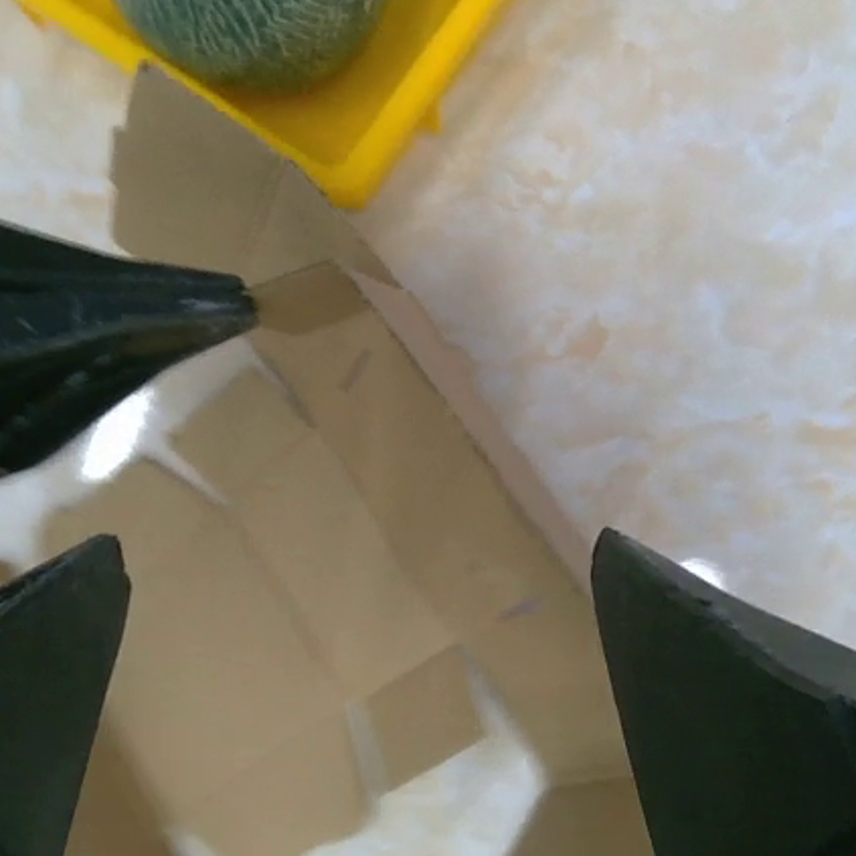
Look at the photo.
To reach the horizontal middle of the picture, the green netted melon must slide right.
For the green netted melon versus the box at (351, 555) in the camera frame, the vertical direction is up.
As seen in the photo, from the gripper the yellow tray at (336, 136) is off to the left.
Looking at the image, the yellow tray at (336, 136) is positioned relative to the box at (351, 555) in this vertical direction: up.
